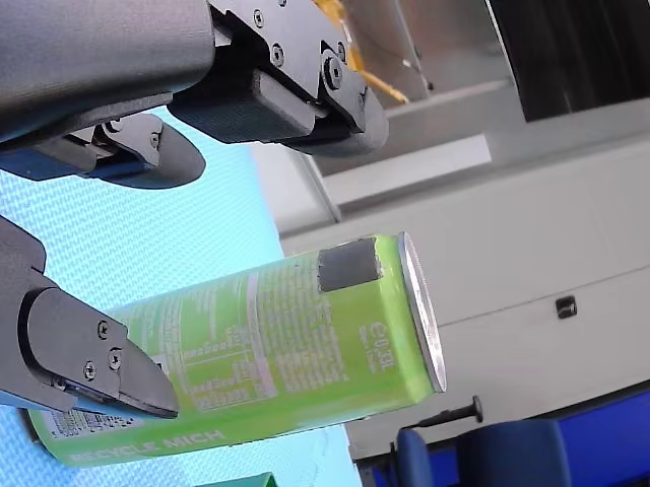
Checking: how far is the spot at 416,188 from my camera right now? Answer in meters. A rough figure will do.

2.6 m

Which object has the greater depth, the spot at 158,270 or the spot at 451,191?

the spot at 451,191

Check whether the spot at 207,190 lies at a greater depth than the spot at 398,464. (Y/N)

N

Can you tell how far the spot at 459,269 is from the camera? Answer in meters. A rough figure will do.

2.3 m

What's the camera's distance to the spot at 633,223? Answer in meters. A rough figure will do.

2.1 m

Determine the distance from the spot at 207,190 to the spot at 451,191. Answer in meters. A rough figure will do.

2.0 m

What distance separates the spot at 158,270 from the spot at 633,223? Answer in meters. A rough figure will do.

2.2 m

